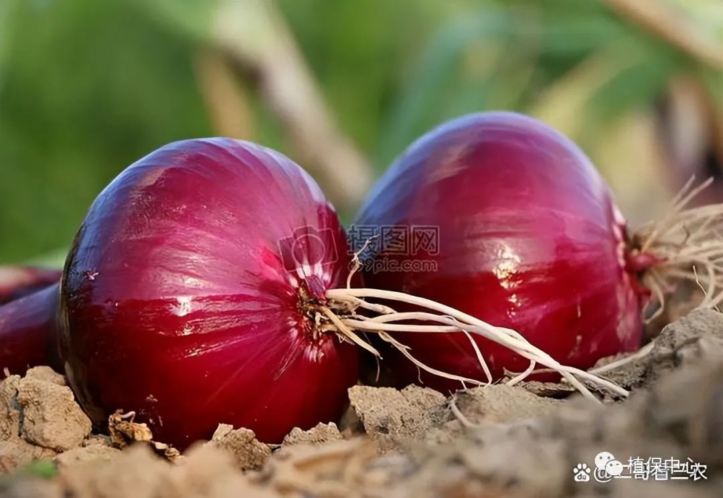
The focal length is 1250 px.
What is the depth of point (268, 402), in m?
0.317
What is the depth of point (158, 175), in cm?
31.9
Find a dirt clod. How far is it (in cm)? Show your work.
Position in the image: (397, 413)
Edge pixels: (353, 409), (445, 416)
Span in pixels = √((445 - 353)² + (416 - 409)²) = 92 px
True span ≈ 2.3 cm
Depth = focal length × true span / span in pixels = 1250 × 2.3 / 92 = 31.2 cm
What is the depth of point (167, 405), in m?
0.309
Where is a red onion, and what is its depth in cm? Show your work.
Position in the image: (507, 247)
Edge pixels: (377, 184), (640, 311)
Span in pixels = √((640 - 377)² + (311 - 184)²) = 292 px
True span ≈ 8.1 cm
Depth = focal length × true span / span in pixels = 1250 × 8.1 / 292 = 34.7 cm
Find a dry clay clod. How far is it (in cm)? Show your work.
Position in the image: (51, 415)
Edge pixels: (20, 380), (78, 444)
Span in pixels = √((78 - 20)² + (444 - 380)²) = 86 px
True span ≈ 2.2 cm
Depth = focal length × true span / span in pixels = 1250 × 2.2 / 86 = 32.0 cm
